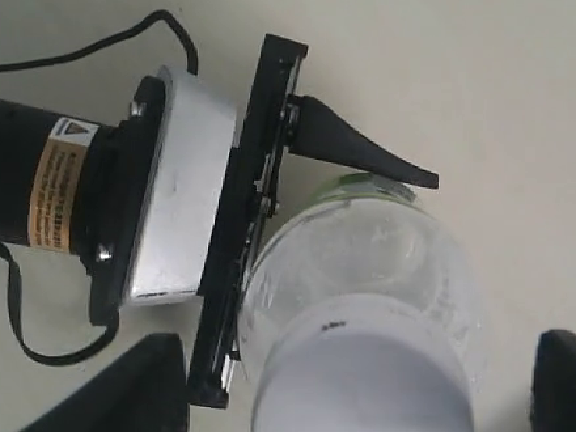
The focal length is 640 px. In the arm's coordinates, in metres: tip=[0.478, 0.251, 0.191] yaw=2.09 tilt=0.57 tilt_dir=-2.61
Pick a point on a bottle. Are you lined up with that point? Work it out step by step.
Bottle: pixel (361, 320)
Where the gripper would land: (363, 381)
Error right in the image ≈ -0.001 m
Error up in the image ≈ 0.011 m
Image right, in the arm's axes = (cos(yaw), sin(yaw)) = (cos(2.09), sin(2.09)) = (-0.496, 0.868)
Image up, in the arm's axes = (-sin(yaw), cos(yaw)) = (-0.868, -0.496)
Move = error right × image right + error up × image up = -0.001 × (-0.496, 0.868) + 0.011 × (-0.868, -0.496) = (-0.009, -0.006) m
Goal = tip + move = (0.478, 0.251) + (-0.009, -0.006) = (0.469, 0.245) m
Length of the move = √((-0.009)² + (-0.006)²) = 0.011 m
Lined up (within 0.02 m)? 0.011 < 0.02, so yes
